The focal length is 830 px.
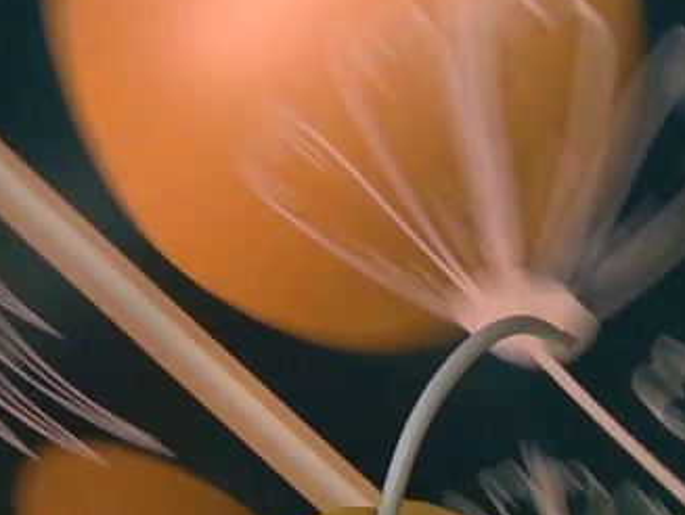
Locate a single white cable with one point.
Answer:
(417, 417)

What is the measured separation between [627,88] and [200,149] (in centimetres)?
19.5

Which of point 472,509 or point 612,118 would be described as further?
point 472,509

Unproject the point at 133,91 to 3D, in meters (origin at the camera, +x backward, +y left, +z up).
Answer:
(-0.395, 0.099, 0.079)

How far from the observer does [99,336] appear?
0.478 meters

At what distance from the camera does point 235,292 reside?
0.425 m

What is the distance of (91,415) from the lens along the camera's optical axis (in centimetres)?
51.2

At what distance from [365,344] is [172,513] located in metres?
0.204

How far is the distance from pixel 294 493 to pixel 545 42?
28.9cm

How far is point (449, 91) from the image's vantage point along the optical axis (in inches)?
13.15

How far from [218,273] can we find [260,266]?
2.5 cm

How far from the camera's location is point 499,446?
0.403m

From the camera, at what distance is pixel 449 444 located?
0.415 metres

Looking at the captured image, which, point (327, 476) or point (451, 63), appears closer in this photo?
point (451, 63)

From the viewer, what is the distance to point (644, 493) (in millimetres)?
384

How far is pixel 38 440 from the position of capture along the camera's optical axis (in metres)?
0.544

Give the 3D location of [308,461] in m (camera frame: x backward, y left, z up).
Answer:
(-0.457, 0.018, -0.112)

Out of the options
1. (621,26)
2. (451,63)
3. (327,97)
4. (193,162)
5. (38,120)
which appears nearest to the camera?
(621,26)
